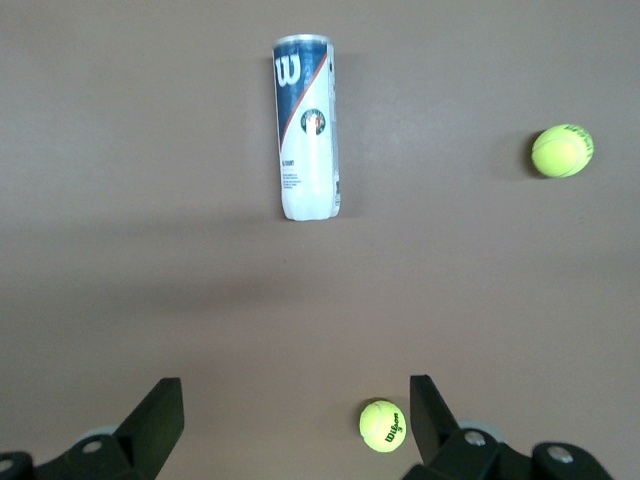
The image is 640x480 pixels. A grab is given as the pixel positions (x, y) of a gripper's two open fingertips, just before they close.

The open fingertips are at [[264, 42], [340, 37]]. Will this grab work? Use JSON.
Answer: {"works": false, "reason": "off_balance"}

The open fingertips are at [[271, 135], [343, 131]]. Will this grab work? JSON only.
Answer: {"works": true}

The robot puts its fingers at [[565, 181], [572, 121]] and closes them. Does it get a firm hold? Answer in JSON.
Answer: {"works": true}

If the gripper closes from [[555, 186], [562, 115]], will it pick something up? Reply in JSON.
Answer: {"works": true}

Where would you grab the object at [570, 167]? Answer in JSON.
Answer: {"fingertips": [[555, 184], [558, 117]]}

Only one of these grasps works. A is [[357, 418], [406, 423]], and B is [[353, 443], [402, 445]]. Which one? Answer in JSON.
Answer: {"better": "A", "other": "slips"}

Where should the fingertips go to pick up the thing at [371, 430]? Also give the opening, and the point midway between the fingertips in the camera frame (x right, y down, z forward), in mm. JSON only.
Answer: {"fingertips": [[353, 429], [410, 415]], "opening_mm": 86, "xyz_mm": [88, 267, 567]}

